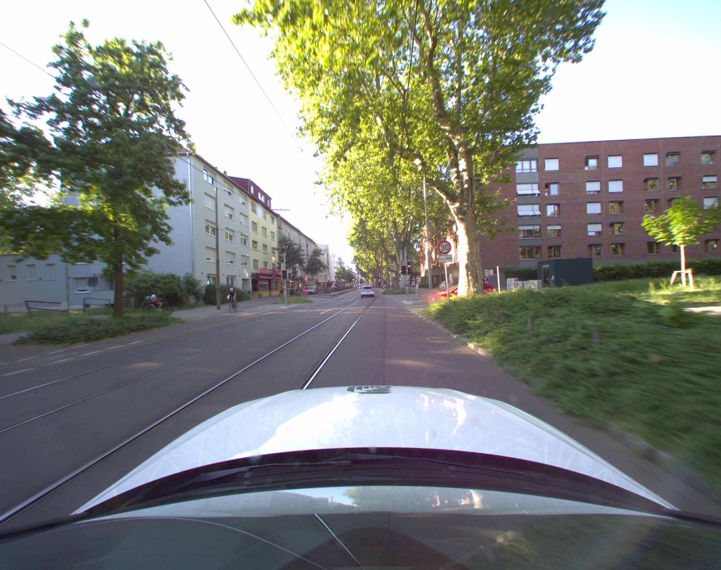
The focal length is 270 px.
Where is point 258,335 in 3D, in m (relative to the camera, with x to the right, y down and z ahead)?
(-3.52, 1.70, 8.91)

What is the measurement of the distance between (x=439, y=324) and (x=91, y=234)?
552 inches

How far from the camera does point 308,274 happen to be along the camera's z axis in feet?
244

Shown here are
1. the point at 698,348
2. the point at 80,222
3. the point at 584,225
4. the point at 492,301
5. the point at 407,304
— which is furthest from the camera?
the point at 584,225

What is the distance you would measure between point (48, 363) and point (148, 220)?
9.80m

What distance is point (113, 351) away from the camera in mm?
7538

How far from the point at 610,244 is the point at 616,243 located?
0.85 meters

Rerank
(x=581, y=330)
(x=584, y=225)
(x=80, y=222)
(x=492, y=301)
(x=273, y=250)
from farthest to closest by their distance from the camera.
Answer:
(x=273, y=250) > (x=584, y=225) > (x=80, y=222) > (x=492, y=301) > (x=581, y=330)

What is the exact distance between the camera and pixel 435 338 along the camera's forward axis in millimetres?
7637

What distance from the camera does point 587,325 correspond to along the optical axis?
4.22 metres

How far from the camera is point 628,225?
127 feet

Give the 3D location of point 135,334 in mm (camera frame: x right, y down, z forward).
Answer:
(-9325, 2039, 10933)

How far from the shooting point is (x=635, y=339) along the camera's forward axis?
3.39 metres

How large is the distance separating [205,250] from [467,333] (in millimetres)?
28600

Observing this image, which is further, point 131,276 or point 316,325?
point 131,276

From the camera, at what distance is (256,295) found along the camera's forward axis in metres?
41.2

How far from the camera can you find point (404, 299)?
26.3 metres

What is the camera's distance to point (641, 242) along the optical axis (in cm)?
3866

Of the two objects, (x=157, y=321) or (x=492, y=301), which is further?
(x=157, y=321)

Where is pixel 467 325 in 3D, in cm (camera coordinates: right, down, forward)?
(307, 124, 810)

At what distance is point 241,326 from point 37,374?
6050 mm

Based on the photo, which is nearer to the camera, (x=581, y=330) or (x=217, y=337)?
(x=581, y=330)

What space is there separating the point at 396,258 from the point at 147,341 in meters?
42.0
